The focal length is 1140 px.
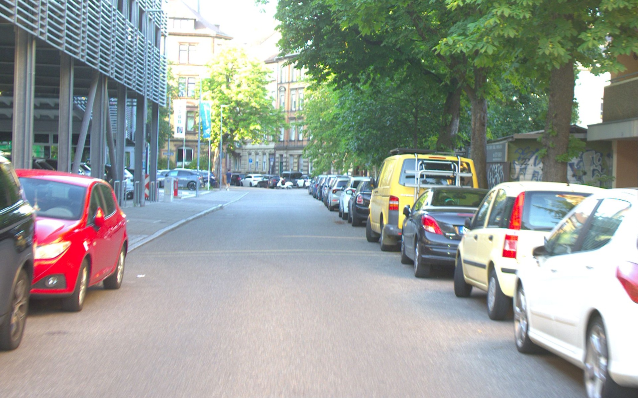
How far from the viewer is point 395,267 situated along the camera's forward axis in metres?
18.6

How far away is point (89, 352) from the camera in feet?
31.0

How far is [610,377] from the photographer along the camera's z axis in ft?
23.9

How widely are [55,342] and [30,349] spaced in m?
0.45

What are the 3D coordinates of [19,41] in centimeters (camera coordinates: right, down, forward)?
(-814, -417, 3121)

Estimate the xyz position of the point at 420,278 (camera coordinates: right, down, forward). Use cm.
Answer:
(153, 124, 1687)

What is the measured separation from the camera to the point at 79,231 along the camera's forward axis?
39.4 ft

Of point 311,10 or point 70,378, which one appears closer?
point 70,378

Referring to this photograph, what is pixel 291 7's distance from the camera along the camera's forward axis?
37683 millimetres

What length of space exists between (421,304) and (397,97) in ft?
120

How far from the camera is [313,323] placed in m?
11.3

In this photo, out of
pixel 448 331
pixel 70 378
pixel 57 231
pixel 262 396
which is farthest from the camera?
pixel 57 231

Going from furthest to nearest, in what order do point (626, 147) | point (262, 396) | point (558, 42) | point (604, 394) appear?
point (626, 147), point (558, 42), point (262, 396), point (604, 394)

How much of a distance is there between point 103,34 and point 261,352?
83.3 feet

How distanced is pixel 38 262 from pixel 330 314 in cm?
354

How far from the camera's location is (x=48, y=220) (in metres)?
12.1

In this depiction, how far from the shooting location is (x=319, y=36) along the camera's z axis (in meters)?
38.0

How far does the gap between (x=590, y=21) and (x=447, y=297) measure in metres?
8.61

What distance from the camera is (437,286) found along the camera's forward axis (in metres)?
15.9

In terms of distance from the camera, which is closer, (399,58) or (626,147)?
(626,147)

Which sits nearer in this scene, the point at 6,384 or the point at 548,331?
the point at 6,384

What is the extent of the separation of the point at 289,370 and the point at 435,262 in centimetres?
841

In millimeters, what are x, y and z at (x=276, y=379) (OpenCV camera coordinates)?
(-296, 1333, 8273)
